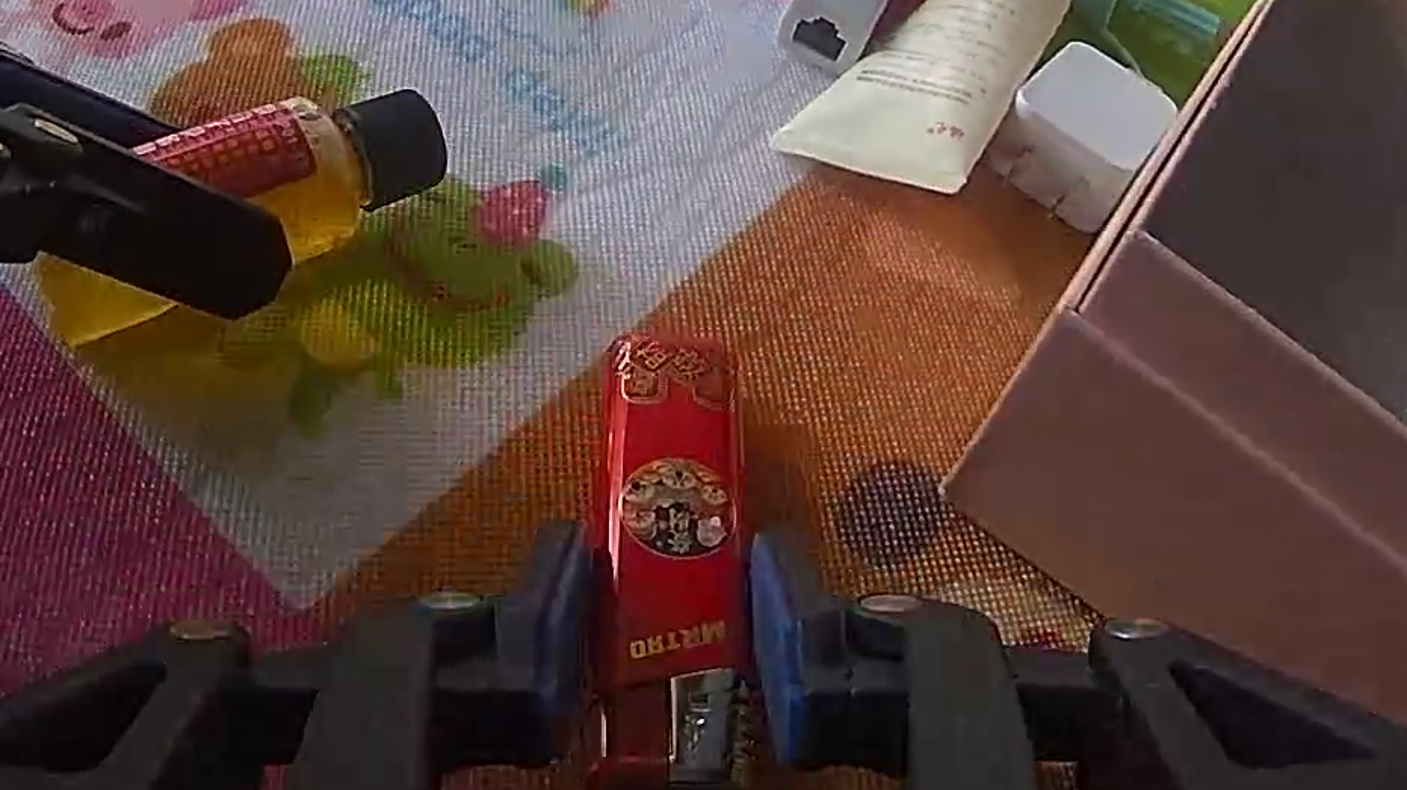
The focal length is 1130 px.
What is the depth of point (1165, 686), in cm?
8.0
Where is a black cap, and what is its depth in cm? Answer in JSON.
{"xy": [393, 127], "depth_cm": 20.0}
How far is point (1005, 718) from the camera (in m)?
0.077
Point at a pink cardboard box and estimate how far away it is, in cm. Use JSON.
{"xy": [1376, 215], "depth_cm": 29.4}
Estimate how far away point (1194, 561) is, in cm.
17.4
